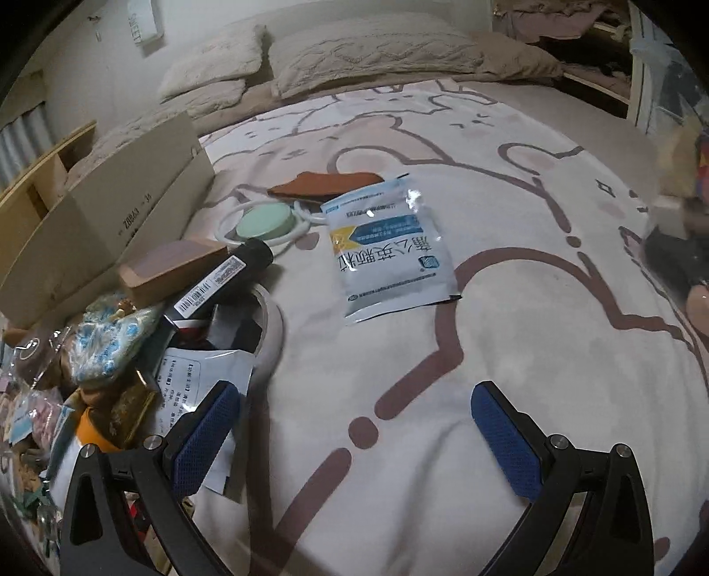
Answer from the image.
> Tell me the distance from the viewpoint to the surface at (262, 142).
That's 392 mm.
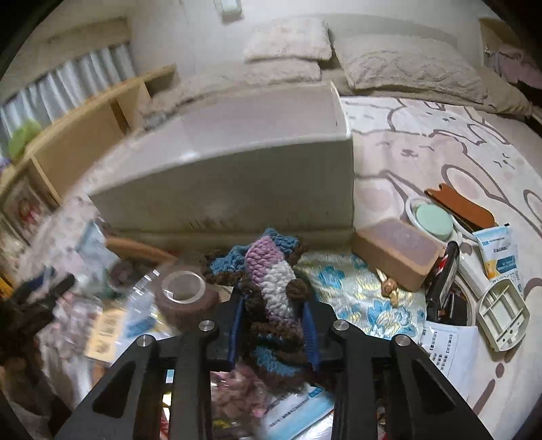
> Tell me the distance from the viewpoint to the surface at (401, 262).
That's 117 mm.
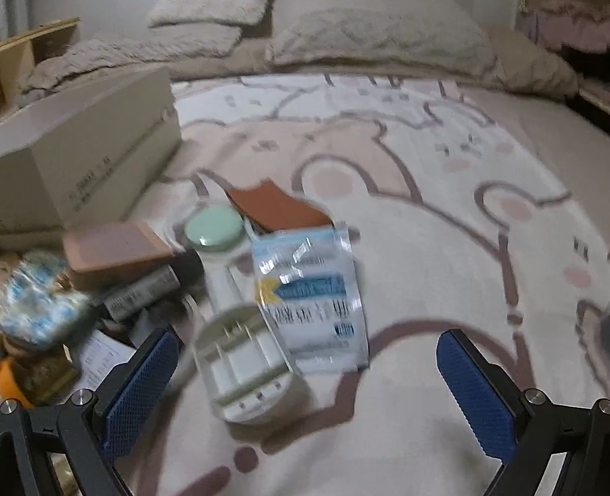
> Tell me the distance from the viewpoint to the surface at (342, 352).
That's 167 mm.
